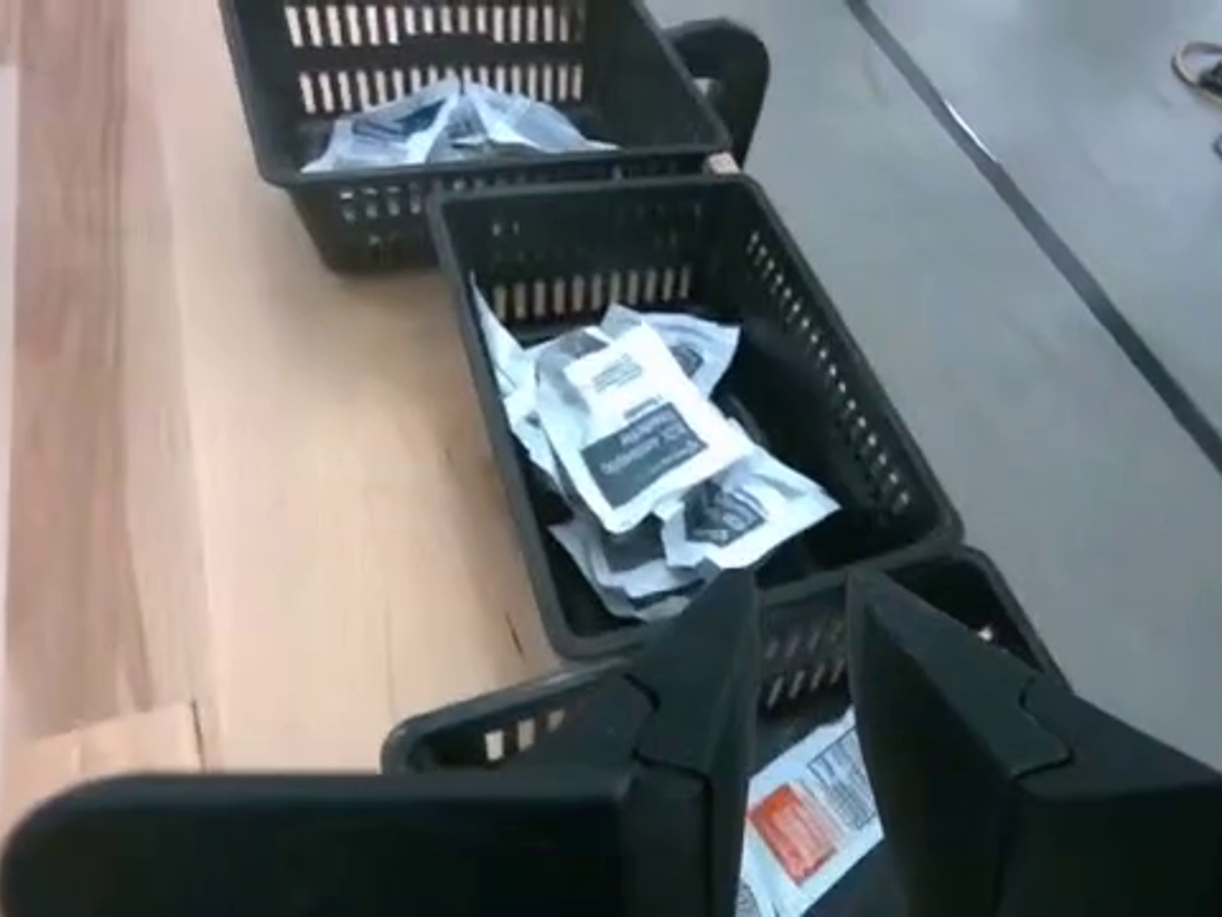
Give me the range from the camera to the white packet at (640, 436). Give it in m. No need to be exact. Around 0.25 m.
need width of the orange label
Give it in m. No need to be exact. Around 0.02 m.
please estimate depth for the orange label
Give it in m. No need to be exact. Around 0.22 m.
